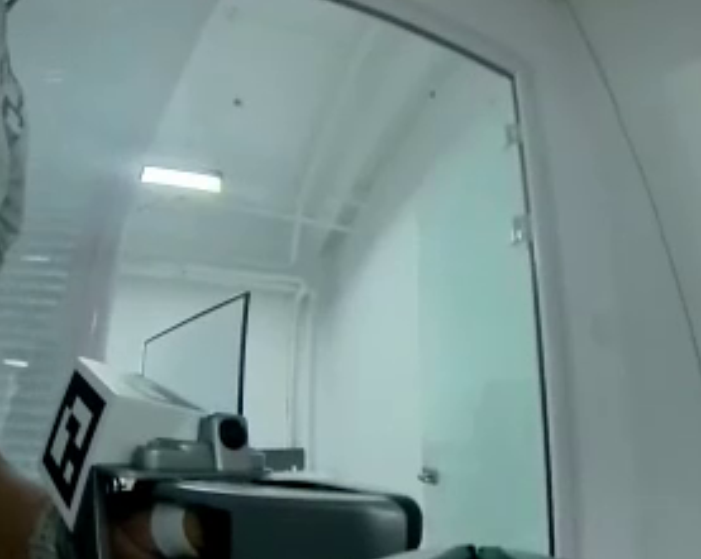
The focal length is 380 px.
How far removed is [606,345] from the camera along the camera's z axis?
0.84 meters

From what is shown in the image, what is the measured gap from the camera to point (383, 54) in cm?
252.1

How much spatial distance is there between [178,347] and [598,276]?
179.3 centimetres

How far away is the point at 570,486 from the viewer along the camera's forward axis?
2.258 feet

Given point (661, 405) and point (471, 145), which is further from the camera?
point (471, 145)

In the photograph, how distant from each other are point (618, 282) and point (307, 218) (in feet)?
11.16

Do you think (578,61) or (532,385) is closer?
(532,385)

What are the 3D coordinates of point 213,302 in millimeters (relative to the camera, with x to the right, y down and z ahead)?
(-1500, 220, 4352)

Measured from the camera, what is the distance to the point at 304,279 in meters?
4.53

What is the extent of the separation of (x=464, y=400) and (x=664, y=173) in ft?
3.12

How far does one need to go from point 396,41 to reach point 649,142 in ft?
6.52

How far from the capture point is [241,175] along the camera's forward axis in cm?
374.7

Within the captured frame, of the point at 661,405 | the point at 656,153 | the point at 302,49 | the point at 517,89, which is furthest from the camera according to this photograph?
the point at 302,49

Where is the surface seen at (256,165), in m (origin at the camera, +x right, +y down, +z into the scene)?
(-0.865, -1.031, 3.642)

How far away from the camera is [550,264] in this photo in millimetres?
902

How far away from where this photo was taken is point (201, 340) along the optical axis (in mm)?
1666

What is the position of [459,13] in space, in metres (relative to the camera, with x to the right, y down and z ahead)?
(0.314, -0.947, 1.221)

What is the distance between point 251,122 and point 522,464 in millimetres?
3293

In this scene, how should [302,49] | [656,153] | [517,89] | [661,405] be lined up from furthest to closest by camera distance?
[302,49], [517,89], [656,153], [661,405]

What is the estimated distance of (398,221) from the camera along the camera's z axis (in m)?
2.91

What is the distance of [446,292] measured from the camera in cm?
148.3

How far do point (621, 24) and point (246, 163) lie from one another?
3147 mm
